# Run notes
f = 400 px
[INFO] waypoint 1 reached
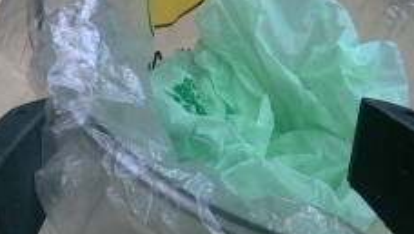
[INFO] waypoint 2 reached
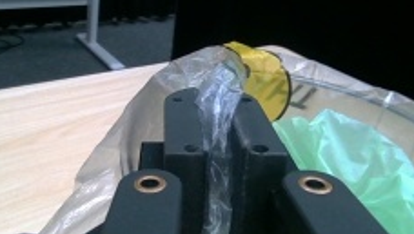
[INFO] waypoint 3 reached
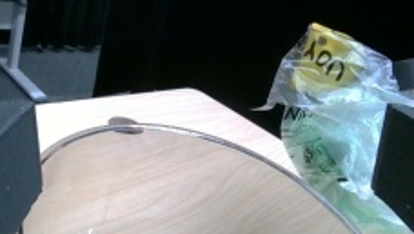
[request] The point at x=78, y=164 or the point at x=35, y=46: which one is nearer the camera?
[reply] point at x=78, y=164
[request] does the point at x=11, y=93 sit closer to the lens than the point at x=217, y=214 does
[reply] No.
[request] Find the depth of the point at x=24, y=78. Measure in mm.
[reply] 2026
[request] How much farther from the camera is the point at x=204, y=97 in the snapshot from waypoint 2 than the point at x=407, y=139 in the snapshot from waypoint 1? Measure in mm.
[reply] 39
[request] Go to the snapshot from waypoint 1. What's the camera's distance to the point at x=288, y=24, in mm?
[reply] 174
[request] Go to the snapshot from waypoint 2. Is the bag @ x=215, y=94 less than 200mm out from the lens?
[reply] Yes.
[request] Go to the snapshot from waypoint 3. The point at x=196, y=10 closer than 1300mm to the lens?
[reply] No.
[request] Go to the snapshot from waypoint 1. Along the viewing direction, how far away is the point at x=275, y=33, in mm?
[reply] 174
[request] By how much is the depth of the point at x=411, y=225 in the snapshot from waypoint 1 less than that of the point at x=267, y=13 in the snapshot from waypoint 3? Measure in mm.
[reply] 1416
